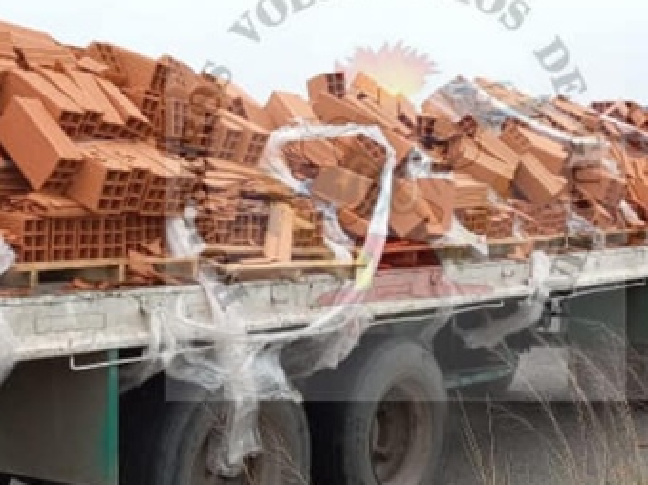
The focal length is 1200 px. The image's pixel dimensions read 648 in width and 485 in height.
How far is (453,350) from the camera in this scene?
21.5 feet

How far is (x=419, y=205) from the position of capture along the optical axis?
606 cm

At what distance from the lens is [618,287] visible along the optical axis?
312 inches

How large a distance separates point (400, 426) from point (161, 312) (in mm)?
2023

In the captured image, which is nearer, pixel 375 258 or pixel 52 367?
pixel 52 367

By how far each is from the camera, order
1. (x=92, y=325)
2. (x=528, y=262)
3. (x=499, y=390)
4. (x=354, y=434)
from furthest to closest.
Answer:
(x=499, y=390) → (x=528, y=262) → (x=354, y=434) → (x=92, y=325)

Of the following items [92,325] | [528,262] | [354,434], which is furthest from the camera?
[528,262]

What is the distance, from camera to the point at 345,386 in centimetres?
544

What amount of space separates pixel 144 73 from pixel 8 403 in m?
1.79

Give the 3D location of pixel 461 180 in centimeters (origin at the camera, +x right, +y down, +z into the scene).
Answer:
(77, -35, 666)

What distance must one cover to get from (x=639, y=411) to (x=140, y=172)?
5.83 metres

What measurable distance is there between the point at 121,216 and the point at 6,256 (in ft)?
1.91

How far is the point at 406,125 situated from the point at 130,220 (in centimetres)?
294

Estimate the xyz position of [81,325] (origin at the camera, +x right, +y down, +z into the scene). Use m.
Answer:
(-0.81, 0.28, 4.04)

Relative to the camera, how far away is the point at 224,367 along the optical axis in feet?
14.9

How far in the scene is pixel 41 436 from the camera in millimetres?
4268

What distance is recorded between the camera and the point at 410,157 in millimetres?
6309

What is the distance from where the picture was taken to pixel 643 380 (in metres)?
8.35

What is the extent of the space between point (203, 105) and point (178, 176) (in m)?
0.94

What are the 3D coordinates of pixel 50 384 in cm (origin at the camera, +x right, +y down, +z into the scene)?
(-95, 50, 422)

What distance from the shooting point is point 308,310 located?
5021 mm

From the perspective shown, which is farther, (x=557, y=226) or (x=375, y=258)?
(x=557, y=226)
